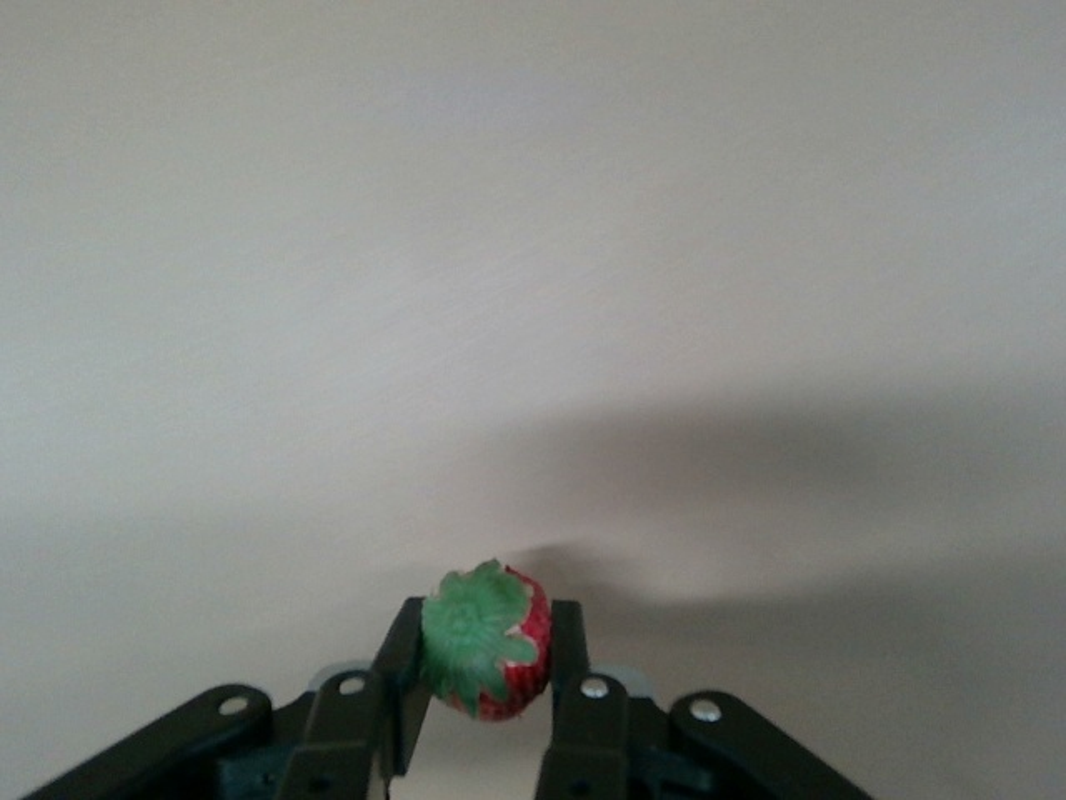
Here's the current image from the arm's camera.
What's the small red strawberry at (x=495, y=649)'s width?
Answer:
Roughly 2.8cm.
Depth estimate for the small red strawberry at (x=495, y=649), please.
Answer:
13.5cm, roughly.
